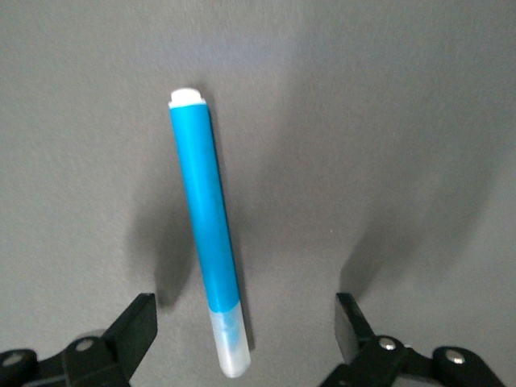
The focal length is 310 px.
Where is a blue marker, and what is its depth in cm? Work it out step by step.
Position in the image: (205, 234)
Endpoints: (193, 235), (228, 229)
Size in the image = sqrt((228 - 193)**2 + (235 - 229)**2) = 36 px
Actual size ~ 1.5 cm
Depth = focal length * actual size / size in the image = 310 * 1.5 / 36 = 12.9 cm
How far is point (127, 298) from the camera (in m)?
0.152
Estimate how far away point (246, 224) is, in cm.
14.5
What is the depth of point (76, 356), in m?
0.100
